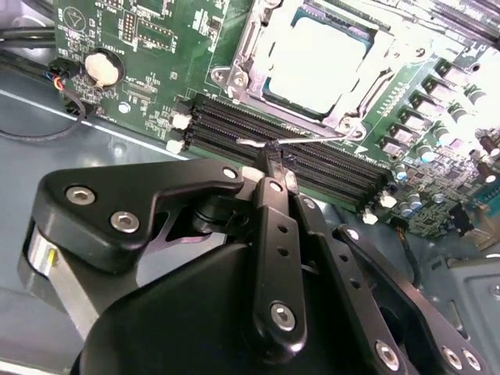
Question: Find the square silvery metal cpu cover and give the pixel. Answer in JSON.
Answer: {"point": [248, 46]}

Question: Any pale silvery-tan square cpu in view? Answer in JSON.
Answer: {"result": true}

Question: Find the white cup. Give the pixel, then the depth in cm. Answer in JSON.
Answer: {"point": null, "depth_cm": null}

